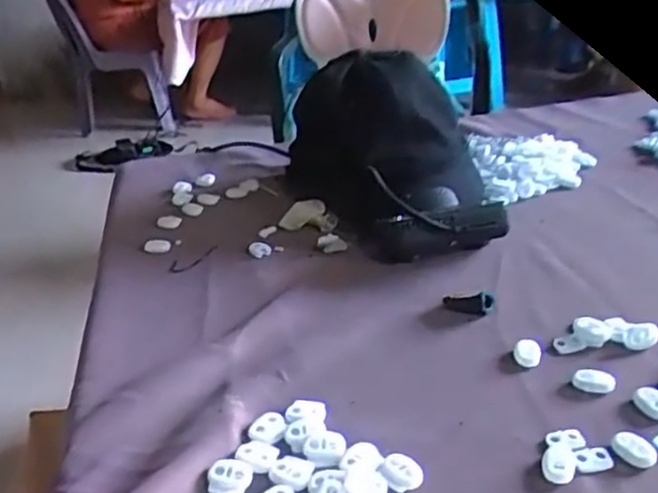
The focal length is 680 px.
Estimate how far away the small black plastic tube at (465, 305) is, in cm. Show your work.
Edge pixels: (444, 306), (494, 300)
True size ≈ 3.5 cm
Size in pixels = √((494 − 444)² + (306 − 300)²) = 50 px
Depth = focal length × true size ÷ size in pixels = 680 × 3.5 ÷ 50 = 47.6 cm
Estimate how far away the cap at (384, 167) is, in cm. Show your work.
Edge pixels: (286, 170), (478, 170)
True size ≈ 17.0 cm
Size in pixels = 478 − 286 = 192 px
Depth = focal length × true size ÷ size in pixels = 680 × 17.0 ÷ 192 = 60.2 cm
